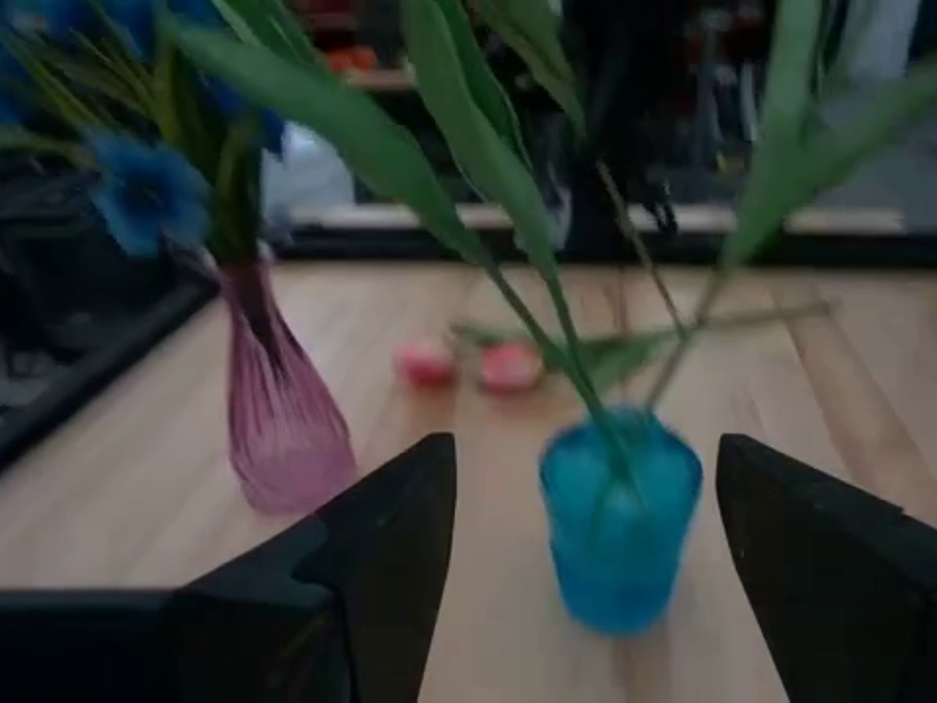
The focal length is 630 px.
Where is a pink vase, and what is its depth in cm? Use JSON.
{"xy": [291, 457], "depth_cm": 35.3}
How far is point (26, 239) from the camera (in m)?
1.96
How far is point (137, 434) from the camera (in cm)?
43.0
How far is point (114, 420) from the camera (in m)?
0.44
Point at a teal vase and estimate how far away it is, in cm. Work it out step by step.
Position in the image: (617, 506)
Opposite edges: (546, 500), (683, 539)
Apparent size = sqrt((683 - 546)**2 + (539 - 500)**2) = 142 px
Real size ~ 5.8 cm
Depth = focal length * real size / apparent size = 630 * 5.8 / 142 = 25.7 cm
